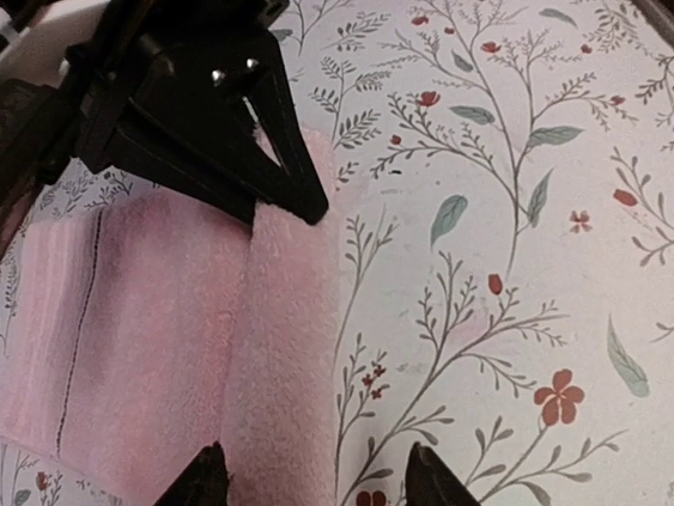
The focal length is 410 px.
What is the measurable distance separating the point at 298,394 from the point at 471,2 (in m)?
0.262

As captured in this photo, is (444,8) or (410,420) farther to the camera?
(444,8)

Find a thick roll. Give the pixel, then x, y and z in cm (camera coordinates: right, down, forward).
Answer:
(289, 373), at (-1.3, 3.3, 10.9)

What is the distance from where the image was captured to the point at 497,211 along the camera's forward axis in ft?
0.516

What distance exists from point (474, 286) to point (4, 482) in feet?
0.962

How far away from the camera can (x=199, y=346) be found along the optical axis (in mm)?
151

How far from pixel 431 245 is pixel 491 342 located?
1.80 inches

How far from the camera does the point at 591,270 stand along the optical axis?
13.3 centimetres

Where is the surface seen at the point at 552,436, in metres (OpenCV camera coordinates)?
(0.072, 0.060, 0.113)

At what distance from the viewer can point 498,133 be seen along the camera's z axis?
175 millimetres

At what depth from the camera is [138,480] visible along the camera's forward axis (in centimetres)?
13.5

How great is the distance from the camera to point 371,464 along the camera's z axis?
0.127m

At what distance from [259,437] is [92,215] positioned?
0.632ft

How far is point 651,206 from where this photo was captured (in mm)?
135

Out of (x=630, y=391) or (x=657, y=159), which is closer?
(x=630, y=391)

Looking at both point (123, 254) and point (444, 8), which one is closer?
point (123, 254)

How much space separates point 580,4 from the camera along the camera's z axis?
0.202m

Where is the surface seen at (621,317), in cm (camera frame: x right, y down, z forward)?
(10.3, 2.3, 12.2)
